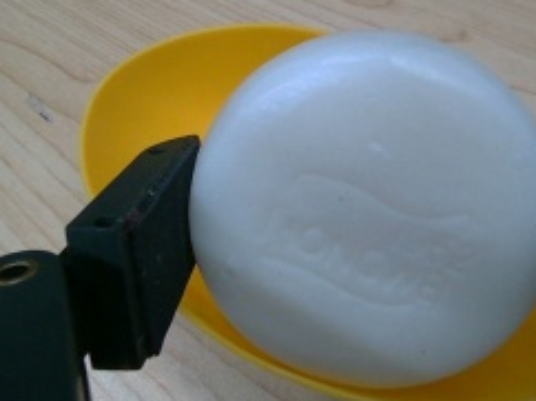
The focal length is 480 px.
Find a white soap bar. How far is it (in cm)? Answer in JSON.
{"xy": [375, 191], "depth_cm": 7.6}
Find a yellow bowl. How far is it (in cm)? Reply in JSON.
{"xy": [160, 98], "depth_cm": 13.2}
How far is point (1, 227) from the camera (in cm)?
17.0
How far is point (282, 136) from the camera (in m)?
0.077
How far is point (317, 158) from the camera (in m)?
0.076
